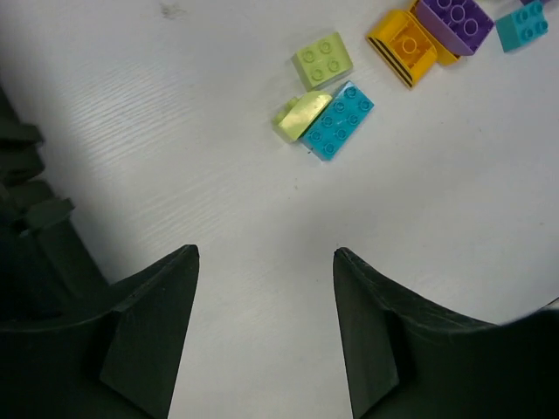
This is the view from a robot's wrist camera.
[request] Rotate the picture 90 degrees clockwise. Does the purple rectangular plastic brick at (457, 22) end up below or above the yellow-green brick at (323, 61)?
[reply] below
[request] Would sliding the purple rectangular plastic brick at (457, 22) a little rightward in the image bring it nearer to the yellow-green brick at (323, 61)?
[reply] no
